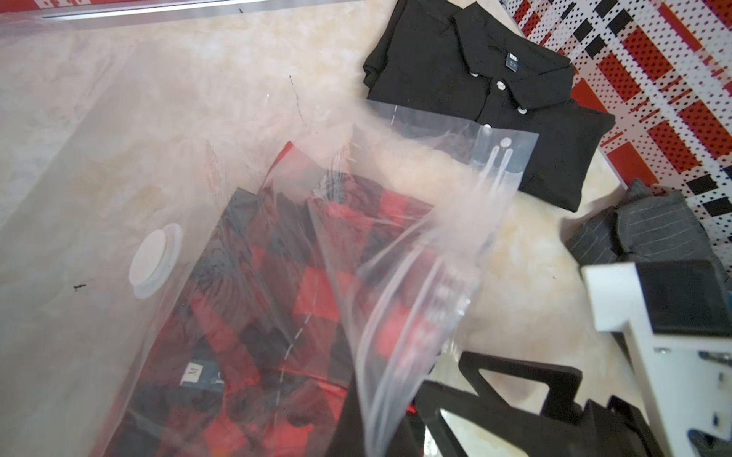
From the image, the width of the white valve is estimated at 0.032 m.
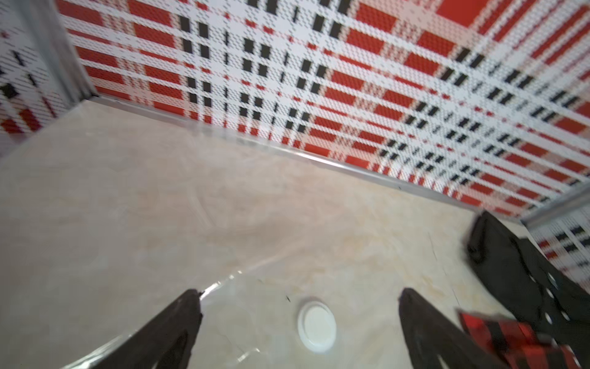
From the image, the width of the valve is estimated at 0.058 m.
